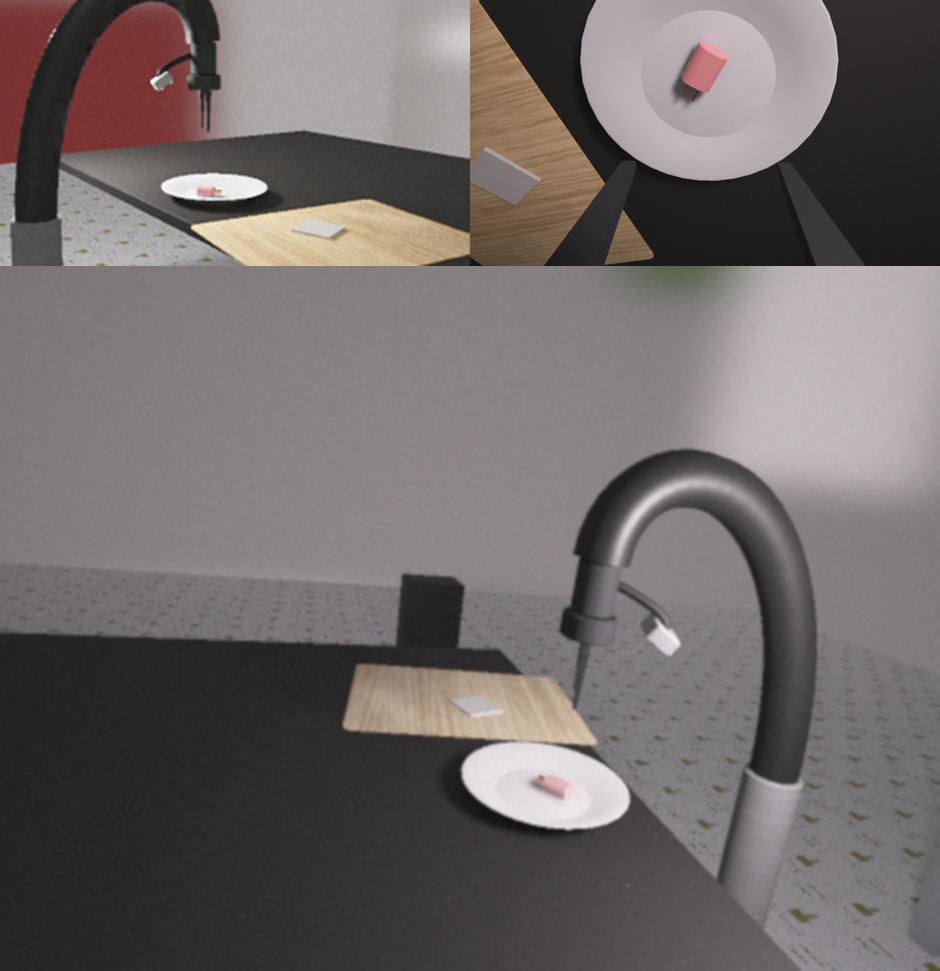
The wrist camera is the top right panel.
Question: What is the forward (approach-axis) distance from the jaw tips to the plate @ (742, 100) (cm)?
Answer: Approximately 15.2 centimetres.

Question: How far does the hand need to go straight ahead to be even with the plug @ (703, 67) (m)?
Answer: Approx. 0.130 metres.

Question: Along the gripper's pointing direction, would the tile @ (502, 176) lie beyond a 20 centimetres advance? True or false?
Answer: false

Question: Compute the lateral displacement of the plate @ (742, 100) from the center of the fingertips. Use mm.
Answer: Roughly 39 millimetres right for the plate @ (742, 100).

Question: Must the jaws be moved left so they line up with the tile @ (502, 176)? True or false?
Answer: true

